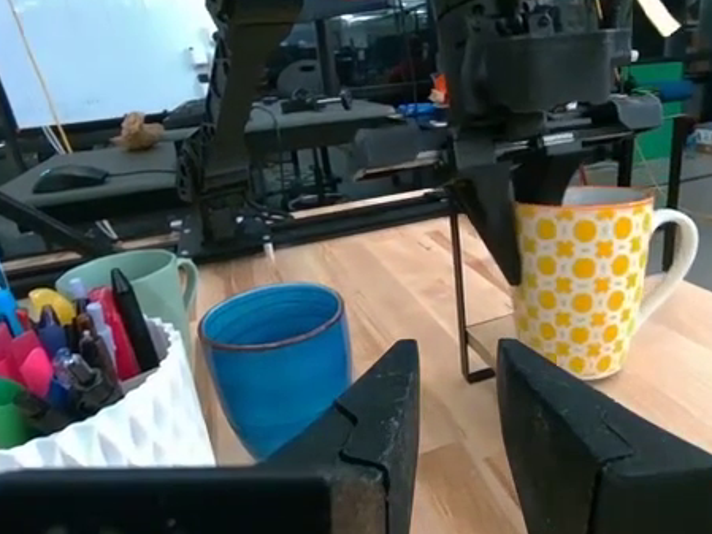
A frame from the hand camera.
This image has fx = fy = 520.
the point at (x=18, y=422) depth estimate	21.9 centimeters
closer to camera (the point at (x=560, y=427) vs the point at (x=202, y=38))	the point at (x=560, y=427)
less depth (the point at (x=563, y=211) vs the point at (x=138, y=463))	the point at (x=138, y=463)
